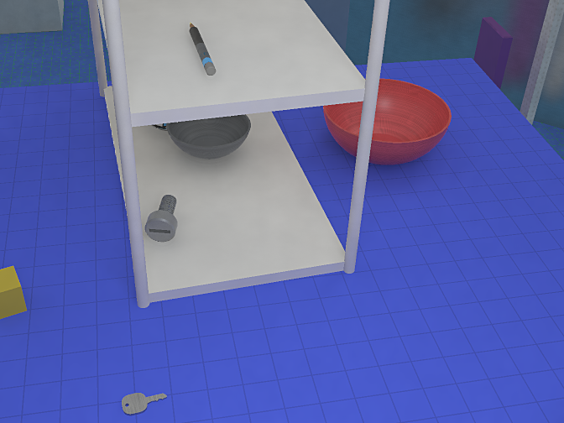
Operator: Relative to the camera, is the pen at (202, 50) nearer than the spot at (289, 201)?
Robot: yes
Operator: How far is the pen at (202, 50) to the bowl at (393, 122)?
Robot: 0.461 m
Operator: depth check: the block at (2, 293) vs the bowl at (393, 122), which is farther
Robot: the bowl
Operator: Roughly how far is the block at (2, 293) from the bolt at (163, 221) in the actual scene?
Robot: 0.200 m
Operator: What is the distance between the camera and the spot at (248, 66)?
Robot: 0.790 m
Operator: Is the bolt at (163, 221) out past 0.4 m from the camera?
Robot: yes
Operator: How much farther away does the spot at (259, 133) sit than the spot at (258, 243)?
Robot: 0.204 m
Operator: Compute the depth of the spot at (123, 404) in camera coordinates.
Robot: 0.741 m
